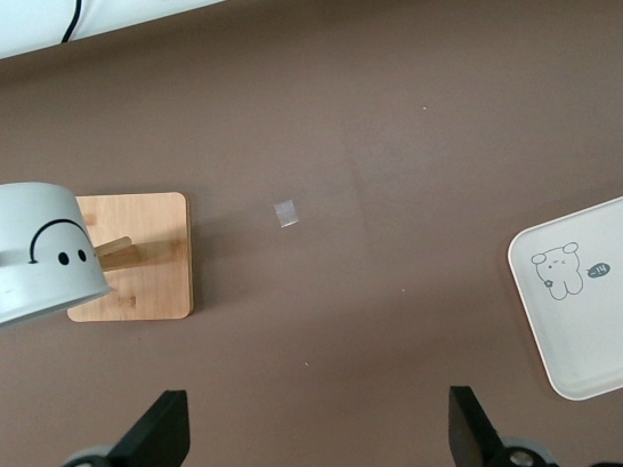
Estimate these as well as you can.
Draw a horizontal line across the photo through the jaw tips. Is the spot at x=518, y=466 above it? No.
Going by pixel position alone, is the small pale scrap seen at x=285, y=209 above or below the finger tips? Above.
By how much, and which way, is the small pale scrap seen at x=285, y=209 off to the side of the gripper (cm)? 7.1 centimeters left.
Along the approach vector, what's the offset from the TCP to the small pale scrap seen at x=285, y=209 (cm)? 40.3 centimeters.
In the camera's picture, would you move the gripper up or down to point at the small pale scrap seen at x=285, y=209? Up.
